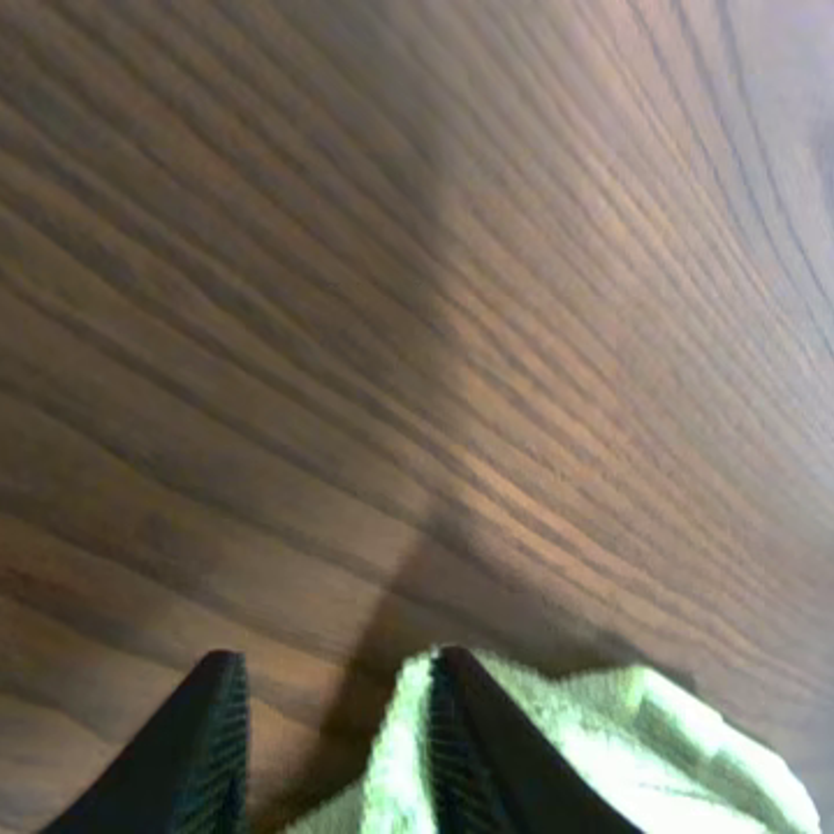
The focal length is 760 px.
Wrist camera up/down from the tool axis toward the green cloth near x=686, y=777: down
the green cloth distance along gripper axis: 2.9 inches
the green cloth L/R of the gripper: right
